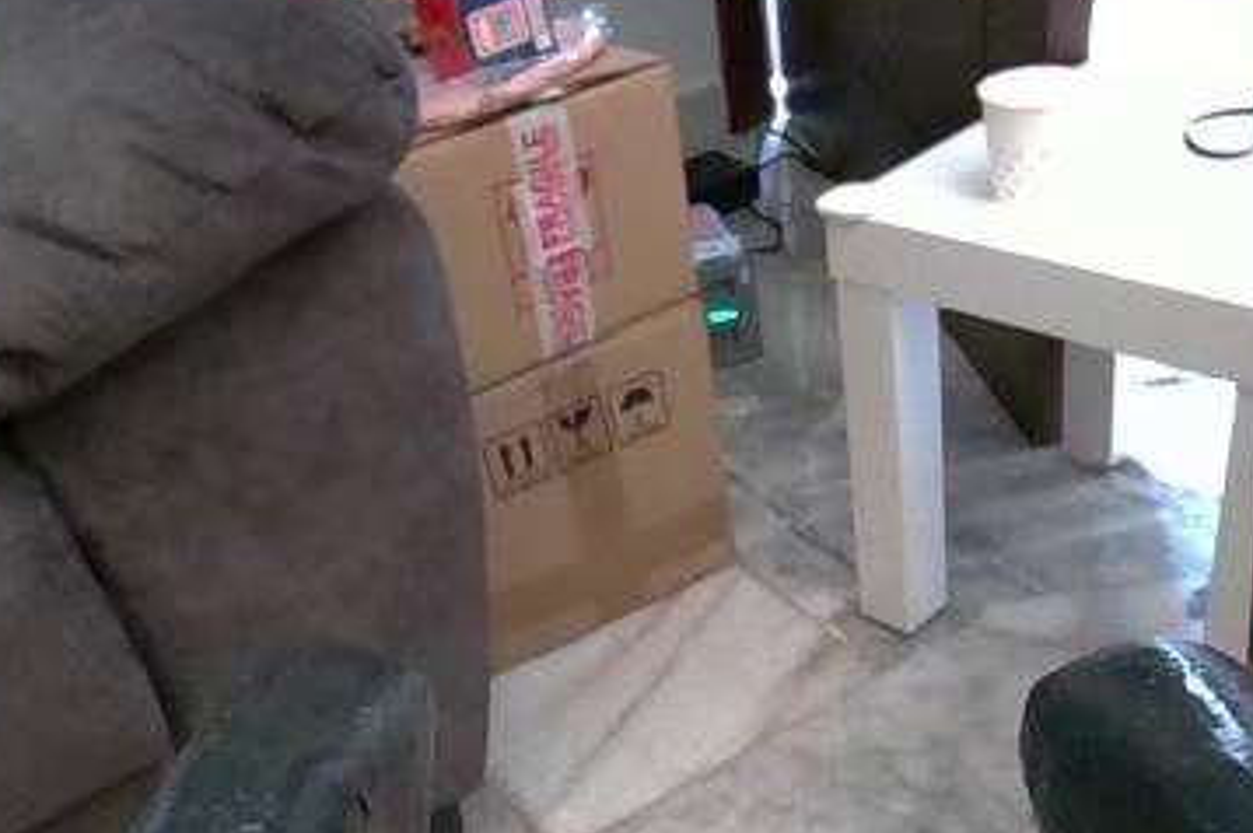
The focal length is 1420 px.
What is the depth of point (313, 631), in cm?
78.9
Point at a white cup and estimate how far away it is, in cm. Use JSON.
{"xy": [1030, 103], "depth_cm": 84.5}
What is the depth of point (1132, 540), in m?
1.137
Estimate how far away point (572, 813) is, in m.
1.001
